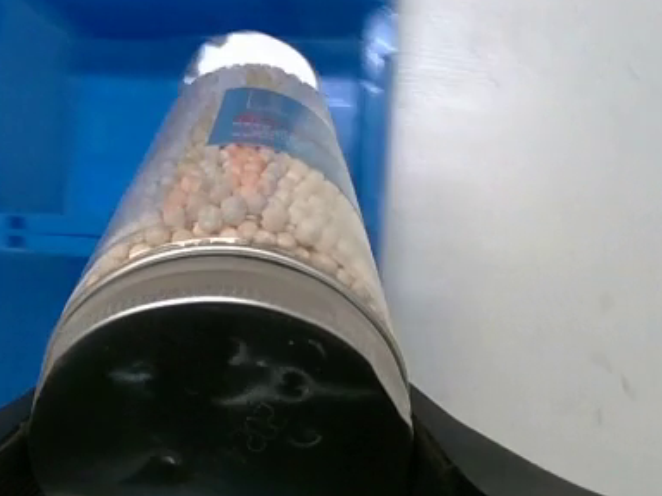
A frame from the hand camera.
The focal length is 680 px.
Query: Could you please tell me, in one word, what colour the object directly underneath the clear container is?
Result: Blue
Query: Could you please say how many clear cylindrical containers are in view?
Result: Just one
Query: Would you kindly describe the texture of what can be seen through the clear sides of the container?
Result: Small, round, bead-like pieces
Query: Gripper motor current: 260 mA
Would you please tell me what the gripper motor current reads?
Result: 260 mA
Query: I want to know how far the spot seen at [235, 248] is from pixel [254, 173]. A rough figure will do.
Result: Around 3 cm.
